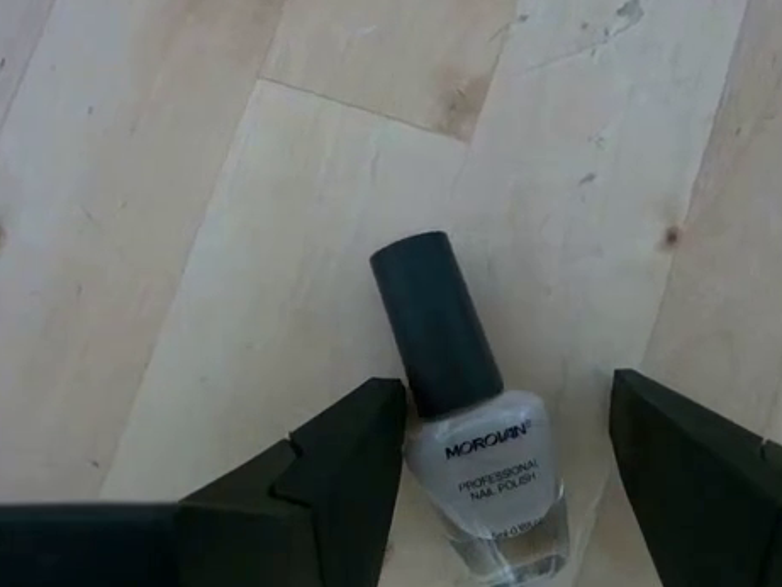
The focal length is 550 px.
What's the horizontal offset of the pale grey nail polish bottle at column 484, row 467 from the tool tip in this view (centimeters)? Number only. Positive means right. -0.5
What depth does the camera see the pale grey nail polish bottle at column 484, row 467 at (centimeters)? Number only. 8.4
